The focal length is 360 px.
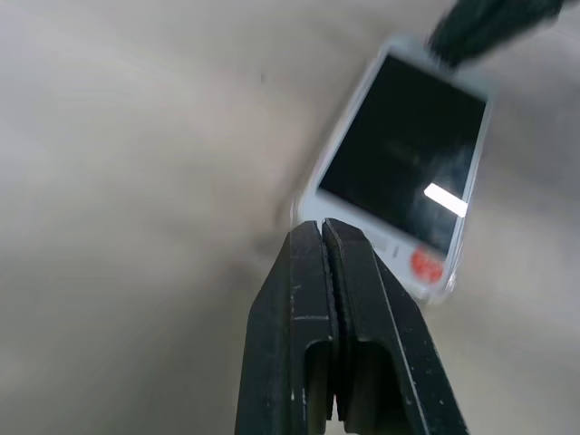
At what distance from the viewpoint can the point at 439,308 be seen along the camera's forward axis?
0.112 metres

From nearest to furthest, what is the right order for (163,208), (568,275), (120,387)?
(120,387), (163,208), (568,275)

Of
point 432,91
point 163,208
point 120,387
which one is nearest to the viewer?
point 120,387

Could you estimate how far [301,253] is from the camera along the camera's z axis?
75mm

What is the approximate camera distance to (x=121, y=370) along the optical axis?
0.085 meters

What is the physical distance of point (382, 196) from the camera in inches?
5.03

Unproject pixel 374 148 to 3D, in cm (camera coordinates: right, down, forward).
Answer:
(3.2, -2.7, 13.7)

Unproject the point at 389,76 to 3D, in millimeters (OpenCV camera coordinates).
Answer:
(44, -64, 158)

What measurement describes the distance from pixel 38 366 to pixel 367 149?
4.74 inches

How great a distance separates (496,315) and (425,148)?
6.7 cm

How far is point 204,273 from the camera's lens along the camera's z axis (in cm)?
10.1

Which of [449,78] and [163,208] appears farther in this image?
[449,78]

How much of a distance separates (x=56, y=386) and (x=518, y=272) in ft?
0.474

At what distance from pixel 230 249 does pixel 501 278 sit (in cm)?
9.4

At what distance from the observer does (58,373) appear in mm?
83

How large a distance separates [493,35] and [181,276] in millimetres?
142

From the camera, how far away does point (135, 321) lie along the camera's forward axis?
91mm

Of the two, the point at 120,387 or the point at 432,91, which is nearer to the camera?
the point at 120,387

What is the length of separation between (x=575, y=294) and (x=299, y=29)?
0.516 ft

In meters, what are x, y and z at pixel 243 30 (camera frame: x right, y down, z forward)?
(-0.021, -0.084, 0.157)

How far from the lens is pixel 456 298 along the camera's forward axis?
11.5cm

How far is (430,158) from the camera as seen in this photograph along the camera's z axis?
141mm
